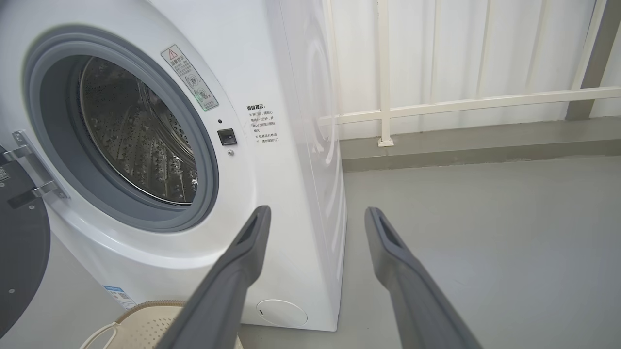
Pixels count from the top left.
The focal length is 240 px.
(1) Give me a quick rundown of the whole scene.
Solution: A white front-loading machine stands on a smooth grey floor with its round door swung open and its metal drum visible. Part of a light-coloured basket shows at the bottom, and a pale railing runs along the back. Two dark gripper fingers reach in from the bottom edge.
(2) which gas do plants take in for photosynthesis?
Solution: carbon dioxide
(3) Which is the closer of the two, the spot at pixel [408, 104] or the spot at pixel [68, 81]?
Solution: the spot at pixel [68, 81]
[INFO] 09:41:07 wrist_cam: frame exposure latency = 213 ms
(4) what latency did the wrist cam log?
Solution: 213 ms
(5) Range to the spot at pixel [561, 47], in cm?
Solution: 85.1 cm
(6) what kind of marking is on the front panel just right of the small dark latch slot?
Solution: lines of small dark printed text
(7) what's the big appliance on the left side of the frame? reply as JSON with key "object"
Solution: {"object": "washing machine"}
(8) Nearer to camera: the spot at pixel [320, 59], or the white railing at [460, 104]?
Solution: the spot at pixel [320, 59]
